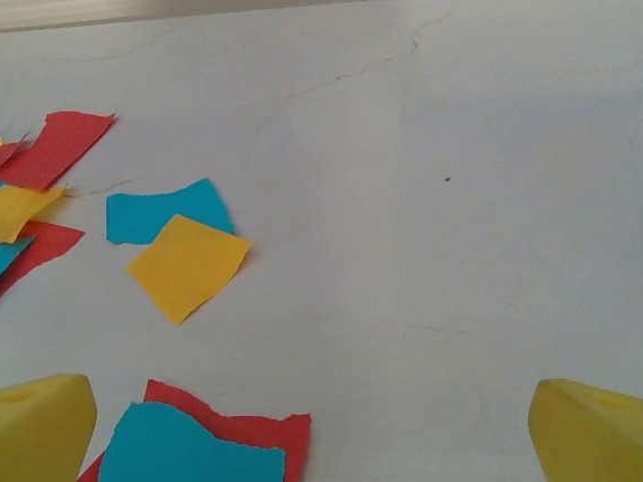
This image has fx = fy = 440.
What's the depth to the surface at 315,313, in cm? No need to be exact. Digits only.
19
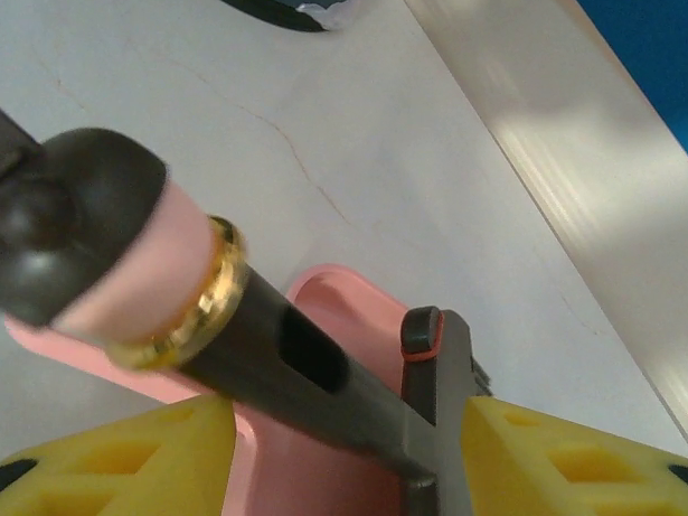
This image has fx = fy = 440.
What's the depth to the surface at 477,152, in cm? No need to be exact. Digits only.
43
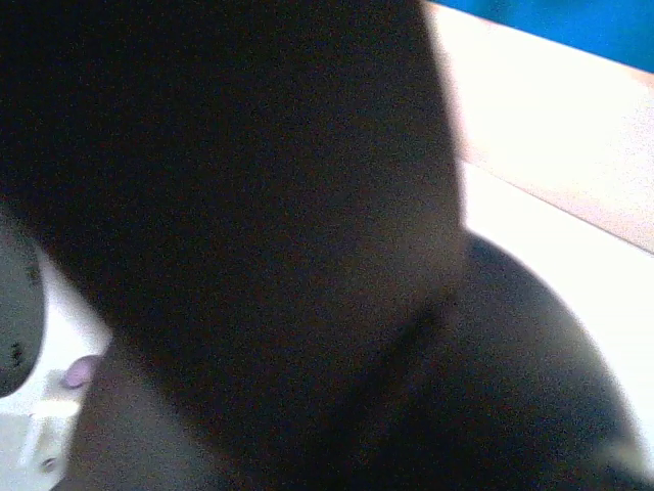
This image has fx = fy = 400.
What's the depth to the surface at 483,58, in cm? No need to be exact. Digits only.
35
